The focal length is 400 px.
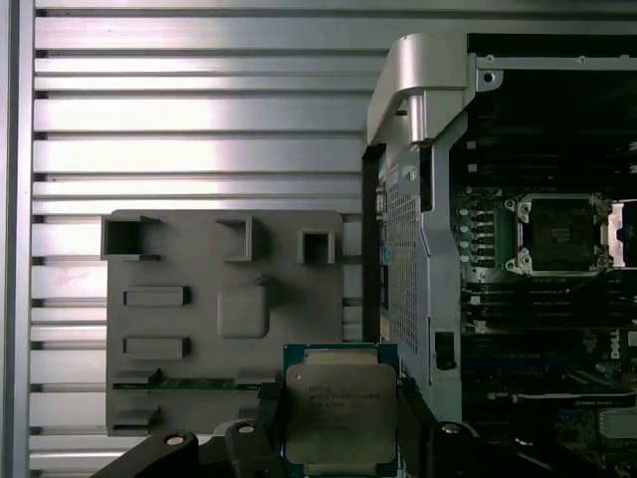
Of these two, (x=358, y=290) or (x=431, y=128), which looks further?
(x=358, y=290)

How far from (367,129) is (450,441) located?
259 millimetres

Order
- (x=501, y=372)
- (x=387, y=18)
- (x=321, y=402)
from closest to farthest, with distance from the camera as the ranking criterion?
(x=321, y=402), (x=501, y=372), (x=387, y=18)

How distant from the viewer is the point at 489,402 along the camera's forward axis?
293mm

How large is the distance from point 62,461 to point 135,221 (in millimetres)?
236

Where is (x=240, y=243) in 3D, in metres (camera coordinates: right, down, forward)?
(-0.071, 0.000, 0.367)

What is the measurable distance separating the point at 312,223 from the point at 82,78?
0.863 feet

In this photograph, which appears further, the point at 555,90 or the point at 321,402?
the point at 555,90

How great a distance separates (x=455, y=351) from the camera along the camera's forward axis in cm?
20.5

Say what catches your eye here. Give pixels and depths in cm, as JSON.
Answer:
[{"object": "cpu", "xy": [341, 414], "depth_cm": 15.0}]

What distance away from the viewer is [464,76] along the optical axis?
20.7 cm

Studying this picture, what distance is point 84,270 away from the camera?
1.221ft

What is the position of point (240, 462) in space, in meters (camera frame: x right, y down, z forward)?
(-0.018, 0.052, 0.093)

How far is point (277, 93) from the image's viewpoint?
0.379 m

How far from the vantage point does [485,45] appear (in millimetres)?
208

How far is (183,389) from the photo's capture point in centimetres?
34.3

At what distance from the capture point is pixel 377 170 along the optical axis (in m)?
0.360

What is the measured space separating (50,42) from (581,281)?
1.801 ft
